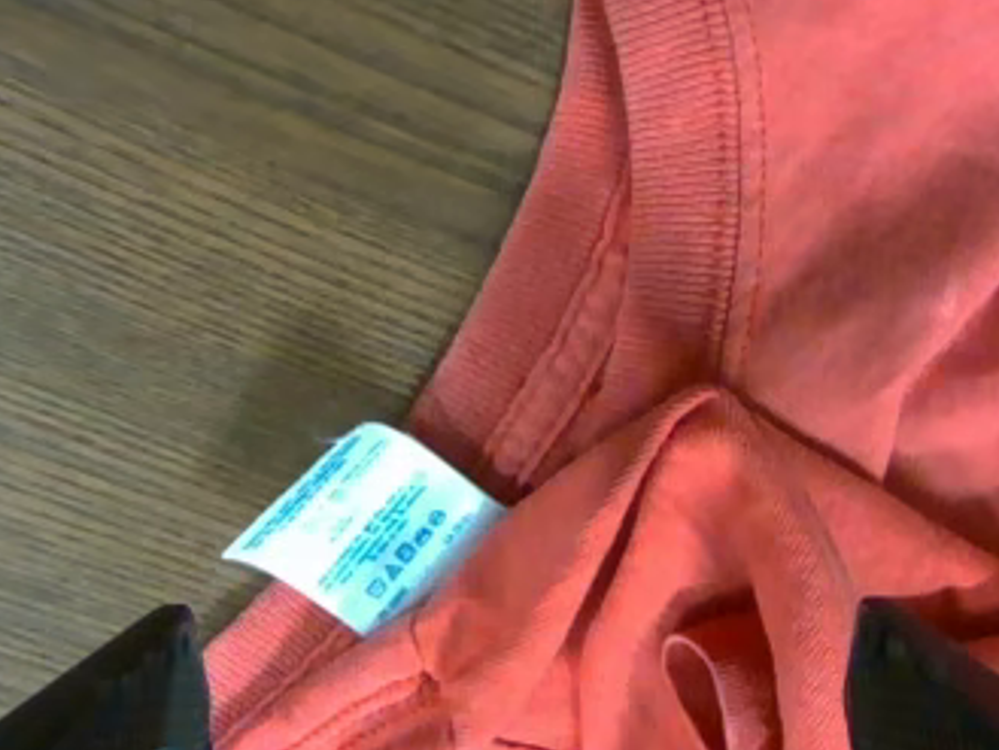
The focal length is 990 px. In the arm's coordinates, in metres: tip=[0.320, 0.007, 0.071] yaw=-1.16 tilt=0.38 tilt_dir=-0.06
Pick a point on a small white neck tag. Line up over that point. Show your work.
Small white neck tag: pixel (381, 517)
Going straight down, the gripper lands at: (449, 441)
Error right in the picture ≈ -0.011 m
Error up in the picture ≈ -0.011 m
Picture right, in the arm's axes = (cos(yaw), sin(yaw)) = (cos(-1.16), sin(-1.16)) = (0.399, -0.917)
Picture up, in the arm's axes = (-sin(yaw), cos(yaw)) = (0.917, 0.399)
Move = error right · picture right + error up · picture up = -0.011 · (0.399, -0.917) + (-0.011) · (0.917, 0.399) = (-0.014, 0.006) m
Target = tip + move = (0.320, 0.007) + (-0.014, 0.006) = (0.306, 0.013) m
Distance to move = √((-0.014)² + 0.006²) = 0.015 m
Lined up already (within 0.02 m)? 0.015 < 0.02, so yes
